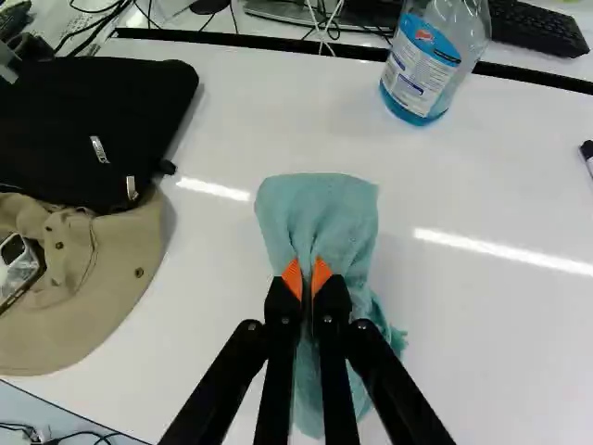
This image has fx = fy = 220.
1. Tell me how far into the scene the spot at (417, 309) sits, measured from the camera.
25.3 centimetres
2. Measure the spot at (149, 74) to the spot at (510, 111), straight line.
56.9 centimetres
3. Is it the case that the spot at (149, 74) lies farther from the camera than the spot at (473, 53)?
yes
4. Depth of the spot at (140, 110) from the viewer?
31.6 centimetres
5. Let me check the distance from the spot at (140, 110) to the spot at (417, 309).
45.8 centimetres
6. how far away is the spot at (82, 65) from the camera in this shot
33.0 centimetres
7. how far is the spot at (82, 65) from the spot at (473, 53) in real life
55.1 centimetres
8. I'd like the distance from the camera to the spot at (64, 59).
33.9 centimetres
